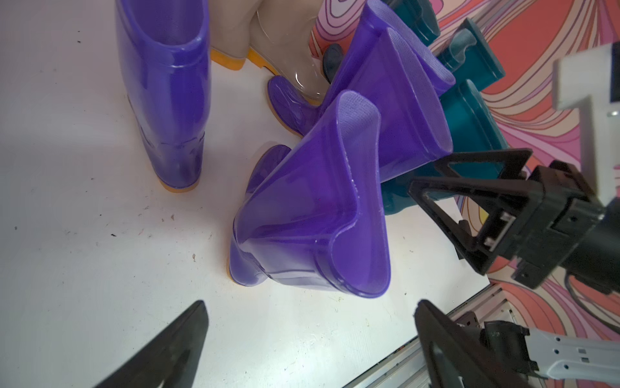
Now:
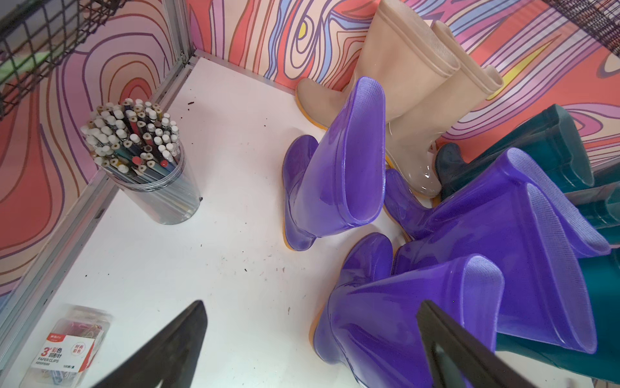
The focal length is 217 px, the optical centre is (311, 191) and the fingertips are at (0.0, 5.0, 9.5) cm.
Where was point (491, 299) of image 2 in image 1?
[371, 141]
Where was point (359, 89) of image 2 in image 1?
out of view
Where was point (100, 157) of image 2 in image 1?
out of view
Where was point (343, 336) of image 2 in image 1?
[248, 243]
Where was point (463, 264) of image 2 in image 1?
[337, 108]
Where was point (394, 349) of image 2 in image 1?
[305, 220]
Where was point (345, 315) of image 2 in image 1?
[250, 223]
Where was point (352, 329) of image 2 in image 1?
[260, 231]
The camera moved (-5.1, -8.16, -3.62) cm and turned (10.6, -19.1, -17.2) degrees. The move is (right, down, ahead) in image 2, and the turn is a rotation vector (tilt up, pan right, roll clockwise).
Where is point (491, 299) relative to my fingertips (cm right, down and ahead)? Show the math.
Same point in image 1: (371, 141)
Lens distortion: small, but non-square pixels can throw off triangulation
Depth ≈ 19.3 cm
Right of the camera ≈ 16.1 cm
Down from the camera ≈ 9.1 cm
From the fingertips = (right, down, depth) − fingertips = (16.1, 9.1, 19.3) − (0.0, 5.0, 9.5) = (16.1, 4.1, 9.8) cm
Between the fingers? no
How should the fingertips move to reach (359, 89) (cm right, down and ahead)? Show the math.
Same point in image 1: out of view, so can't triangulate
Depth ≈ 23.8 cm
Right of the camera ≈ 5.3 cm
Down from the camera ≈ -10.4 cm
From the fingertips = (right, down, depth) − fingertips = (5.3, -10.4, 23.8) − (0.0, 5.0, 9.5) = (5.3, -15.4, 14.3) cm
Between the fingers? no
